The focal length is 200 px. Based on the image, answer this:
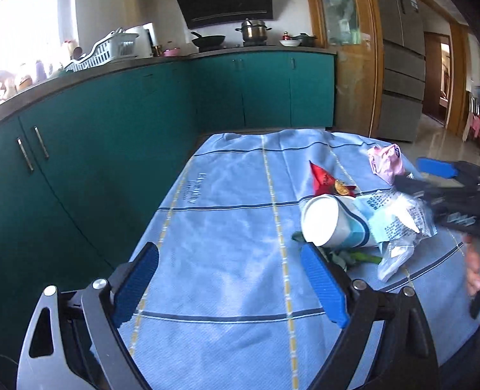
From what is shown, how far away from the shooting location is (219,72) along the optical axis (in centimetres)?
140.0

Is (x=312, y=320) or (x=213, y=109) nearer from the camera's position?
(x=312, y=320)

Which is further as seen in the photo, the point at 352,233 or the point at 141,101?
the point at 141,101

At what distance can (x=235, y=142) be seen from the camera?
436 millimetres

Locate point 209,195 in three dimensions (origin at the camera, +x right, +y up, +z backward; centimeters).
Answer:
(-4.8, -0.2, -31.6)

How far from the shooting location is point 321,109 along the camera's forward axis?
1570 millimetres

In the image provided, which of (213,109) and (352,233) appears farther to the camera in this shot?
(213,109)

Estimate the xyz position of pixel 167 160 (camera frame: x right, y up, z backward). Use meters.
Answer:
(-0.422, 0.204, -1.075)

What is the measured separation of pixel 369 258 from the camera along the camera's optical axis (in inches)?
7.39

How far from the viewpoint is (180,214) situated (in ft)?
0.928

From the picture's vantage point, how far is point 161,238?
0.812 feet

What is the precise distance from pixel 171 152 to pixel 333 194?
3.484 feet

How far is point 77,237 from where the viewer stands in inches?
16.54

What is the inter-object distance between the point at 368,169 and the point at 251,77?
1440 mm

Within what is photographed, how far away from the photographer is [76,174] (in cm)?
42.9

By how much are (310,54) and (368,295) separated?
1781 mm

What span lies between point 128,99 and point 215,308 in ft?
2.788
